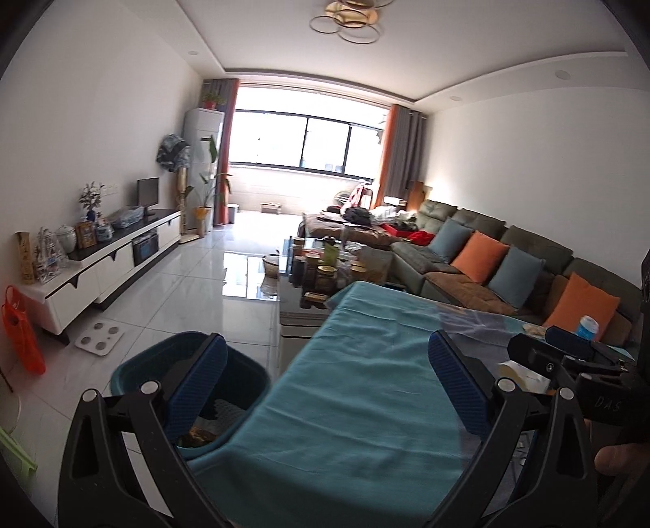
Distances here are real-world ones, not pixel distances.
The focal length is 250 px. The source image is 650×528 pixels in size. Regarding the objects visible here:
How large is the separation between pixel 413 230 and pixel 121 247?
9.805 ft

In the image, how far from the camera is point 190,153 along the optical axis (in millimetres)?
2697

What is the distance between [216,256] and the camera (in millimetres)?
2536

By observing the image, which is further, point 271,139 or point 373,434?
point 271,139

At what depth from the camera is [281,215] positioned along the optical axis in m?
4.992

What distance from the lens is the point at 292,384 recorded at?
24.6 cm

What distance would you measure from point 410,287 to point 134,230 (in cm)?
239.3

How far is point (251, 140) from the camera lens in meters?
4.532

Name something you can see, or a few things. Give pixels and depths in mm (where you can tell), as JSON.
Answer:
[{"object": "bathroom scale", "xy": [99, 339]}, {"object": "white TV cabinet", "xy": [113, 260], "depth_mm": 1320}, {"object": "glass coffee table", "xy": [292, 299]}, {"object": "teal bin", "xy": [243, 377], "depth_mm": 338}, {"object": "green sofa", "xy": [530, 248], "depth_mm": 1441}, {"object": "blue can", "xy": [588, 327]}]

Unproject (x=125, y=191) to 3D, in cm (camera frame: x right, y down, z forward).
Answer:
(-194.3, -68.7, 174.9)

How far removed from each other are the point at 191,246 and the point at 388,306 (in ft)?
9.319

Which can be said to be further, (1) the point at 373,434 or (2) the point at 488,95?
(2) the point at 488,95

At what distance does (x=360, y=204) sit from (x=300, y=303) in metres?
3.159

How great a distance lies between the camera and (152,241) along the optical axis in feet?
6.220

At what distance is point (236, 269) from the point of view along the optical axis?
2.296 metres

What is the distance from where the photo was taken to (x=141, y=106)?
158.1 cm

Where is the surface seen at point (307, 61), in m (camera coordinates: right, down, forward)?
(-0.236, -2.509, 2.350)

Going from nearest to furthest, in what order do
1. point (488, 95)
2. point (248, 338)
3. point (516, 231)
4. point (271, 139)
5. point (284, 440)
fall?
point (284, 440), point (248, 338), point (516, 231), point (488, 95), point (271, 139)
